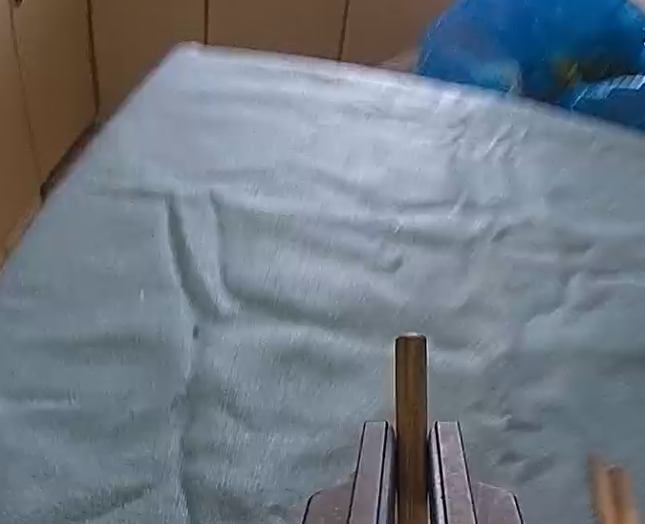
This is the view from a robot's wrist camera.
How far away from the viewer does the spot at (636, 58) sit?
The camera is 68.2 centimetres from the spot at (636, 58).
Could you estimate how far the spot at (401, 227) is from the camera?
Its depth is about 39.5 centimetres.
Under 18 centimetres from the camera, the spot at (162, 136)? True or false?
False.
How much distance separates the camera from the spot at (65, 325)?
Approximately 30.8 centimetres.
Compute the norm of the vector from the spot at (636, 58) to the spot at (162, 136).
62.2 centimetres or so.
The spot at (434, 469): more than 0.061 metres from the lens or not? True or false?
True.
